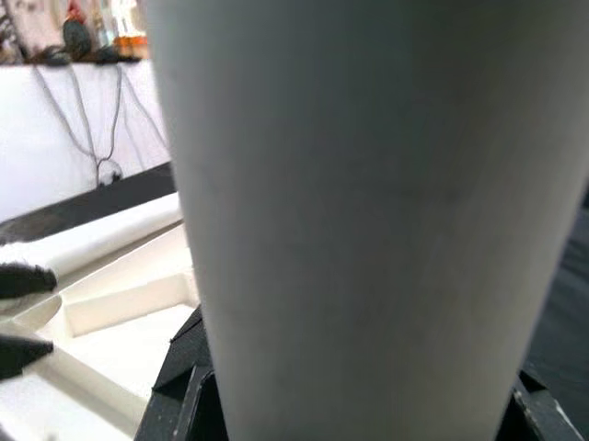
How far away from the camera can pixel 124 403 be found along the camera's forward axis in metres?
0.233

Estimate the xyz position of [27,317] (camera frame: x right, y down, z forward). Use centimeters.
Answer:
(-19.5, 7.3, 27.2)

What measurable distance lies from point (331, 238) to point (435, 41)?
0.026m

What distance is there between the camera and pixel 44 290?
271mm

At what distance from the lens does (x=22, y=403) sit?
0.783 ft

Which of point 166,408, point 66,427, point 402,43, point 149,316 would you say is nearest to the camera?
point 402,43

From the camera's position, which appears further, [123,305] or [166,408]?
[123,305]

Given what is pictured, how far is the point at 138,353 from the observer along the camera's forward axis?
27.7cm

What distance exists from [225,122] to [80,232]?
0.331 meters

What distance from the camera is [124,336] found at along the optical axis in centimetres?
29.1

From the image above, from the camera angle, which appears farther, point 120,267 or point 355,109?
point 120,267

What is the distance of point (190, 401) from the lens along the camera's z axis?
6.3 centimetres

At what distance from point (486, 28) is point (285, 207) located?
31 millimetres

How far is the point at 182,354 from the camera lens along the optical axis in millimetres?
74

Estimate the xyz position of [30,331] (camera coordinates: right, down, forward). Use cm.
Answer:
(-18.9, 8.2, 26.8)

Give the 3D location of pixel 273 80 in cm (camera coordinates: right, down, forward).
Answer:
(-0.3, -1.7, 4.6)

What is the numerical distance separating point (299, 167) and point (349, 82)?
0.012 meters

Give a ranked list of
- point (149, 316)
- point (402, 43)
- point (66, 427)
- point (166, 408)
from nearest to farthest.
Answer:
point (402, 43) → point (166, 408) → point (66, 427) → point (149, 316)

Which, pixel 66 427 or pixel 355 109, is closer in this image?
pixel 355 109

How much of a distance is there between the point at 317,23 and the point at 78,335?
0.323 m

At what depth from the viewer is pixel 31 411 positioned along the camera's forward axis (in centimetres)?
23.4

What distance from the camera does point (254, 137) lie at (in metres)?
0.049

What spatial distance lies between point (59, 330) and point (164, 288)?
8.0 centimetres
